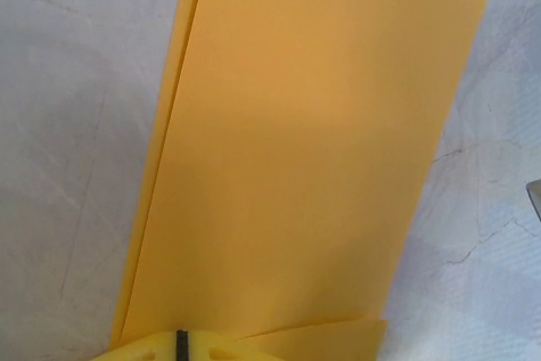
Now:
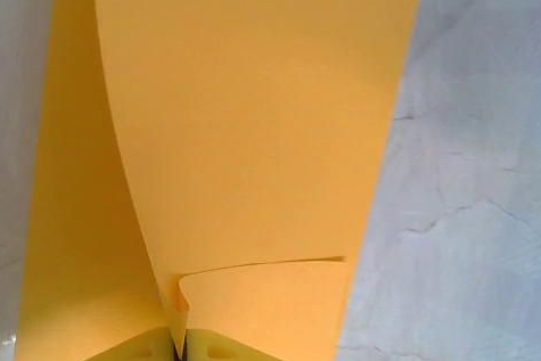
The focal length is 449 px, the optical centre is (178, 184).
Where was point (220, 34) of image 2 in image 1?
[299, 84]
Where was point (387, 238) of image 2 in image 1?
[431, 274]
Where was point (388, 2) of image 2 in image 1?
[452, 34]
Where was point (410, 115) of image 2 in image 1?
[460, 149]
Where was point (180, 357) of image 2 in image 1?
on the gripper
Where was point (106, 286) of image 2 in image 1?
out of view
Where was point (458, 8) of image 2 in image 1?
[509, 34]
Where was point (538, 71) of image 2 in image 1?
out of view
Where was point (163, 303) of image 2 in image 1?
out of view
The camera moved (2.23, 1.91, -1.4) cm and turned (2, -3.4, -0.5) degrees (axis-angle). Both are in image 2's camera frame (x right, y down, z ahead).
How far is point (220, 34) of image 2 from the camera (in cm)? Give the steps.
Match in image 1: (299, 84)
Lens distortion: small
Without the rotation = (299, 84) rotated by (-2, 3.4, 0.5) degrees = (328, 100)
Disparity in x = 328 − 220 = 108 px
Pixels from centre = 328 − 178 = 150 px
Depth = (focal length × move right − pixels from centre × move ahead) / disparity = (449 × 2.23 − 150 × (-1.4)) / 108 = (1001.27 − (-210)) / 108 = 1211.27 / 108 = 11.2 cm
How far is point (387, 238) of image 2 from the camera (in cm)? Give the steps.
Match in image 1: (431, 274)
Lens distortion: small
Without the rotation = (431, 274) rotated by (-2, 3.4, 0.5) degrees = (469, 296)
Disparity in x = 469 − 387 = 82 px
Pixels from centre = 469 − 178 = 291 px
Depth = (focal length × move right − pixels from centre × move ahead) / disparity = (449 × 2.23 − 291 × (-1.4)) / 82 = (1001.27 − (-407.4)) / 82 = 1408.67 / 82 = 17.2 cm
